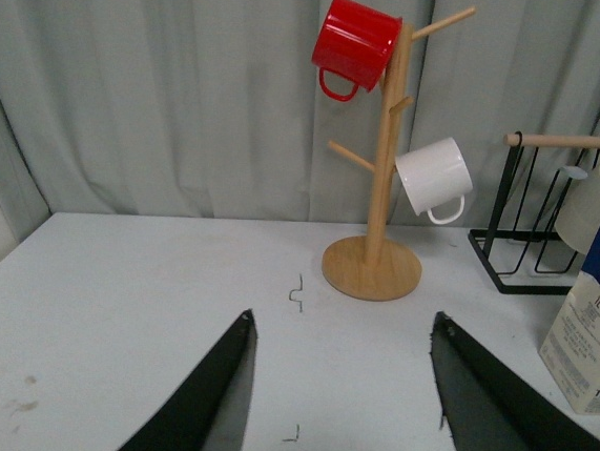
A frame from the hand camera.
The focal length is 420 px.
Can you estimate how far point 65,185 is from the glossy red mug at 355,43?
roughly 0.475 m
Which one is closer up, the glossy red mug at 355,43 or the white mug at 434,179?
the glossy red mug
Which object has the greater depth, point 81,308 or point 5,202?
point 5,202
What is the distance between the camera and point 330,236?
roughly 0.609 m
At what distance from the camera does point 5,229 appear?
roughly 0.562 m
From point 198,414, how far is the white mug at 434,179?
roughly 0.412 m
Would point 198,414 be farther from the viewpoint than the light wooden tree at 376,193? Write 1 for yes and 0 for no.
0
Find which of point 65,185 and point 283,87 lies farther from the camera.
point 65,185
